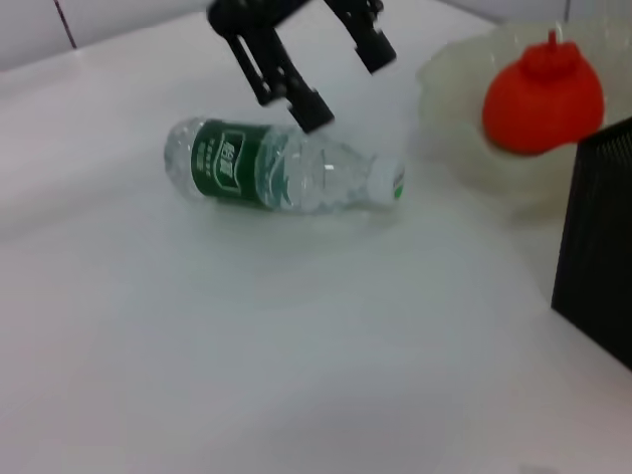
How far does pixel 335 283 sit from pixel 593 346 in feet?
0.51

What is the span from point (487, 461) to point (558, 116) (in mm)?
265

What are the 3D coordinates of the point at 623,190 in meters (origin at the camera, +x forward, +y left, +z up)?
(0.269, -0.136, 0.021)

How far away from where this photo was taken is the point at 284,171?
1.412ft

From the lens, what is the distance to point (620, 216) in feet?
0.91

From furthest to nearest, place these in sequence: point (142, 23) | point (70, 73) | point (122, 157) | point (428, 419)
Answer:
point (142, 23) → point (70, 73) → point (122, 157) → point (428, 419)

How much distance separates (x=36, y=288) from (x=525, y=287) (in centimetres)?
33.0

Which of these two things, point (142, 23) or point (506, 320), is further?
point (142, 23)

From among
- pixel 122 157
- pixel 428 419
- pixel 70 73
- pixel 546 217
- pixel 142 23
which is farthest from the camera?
pixel 142 23

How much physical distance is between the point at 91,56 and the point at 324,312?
55.4 centimetres

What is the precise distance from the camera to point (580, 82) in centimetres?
44.4

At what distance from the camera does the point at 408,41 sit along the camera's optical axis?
67.6 centimetres

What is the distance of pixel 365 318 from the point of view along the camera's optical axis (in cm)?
36.8

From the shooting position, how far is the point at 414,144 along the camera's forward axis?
51.3 centimetres

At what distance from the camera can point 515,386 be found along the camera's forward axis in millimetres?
315

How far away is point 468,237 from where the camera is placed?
0.41 meters

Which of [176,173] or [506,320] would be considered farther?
[176,173]

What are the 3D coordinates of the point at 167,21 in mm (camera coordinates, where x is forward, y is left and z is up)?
(838, 202, 293)

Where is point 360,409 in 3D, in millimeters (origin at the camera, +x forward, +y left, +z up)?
(318, -23, -90)

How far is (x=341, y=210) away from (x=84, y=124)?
0.32m

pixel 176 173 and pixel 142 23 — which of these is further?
pixel 142 23

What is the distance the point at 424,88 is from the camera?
18.63 inches

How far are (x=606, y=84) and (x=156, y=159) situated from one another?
39.0 cm
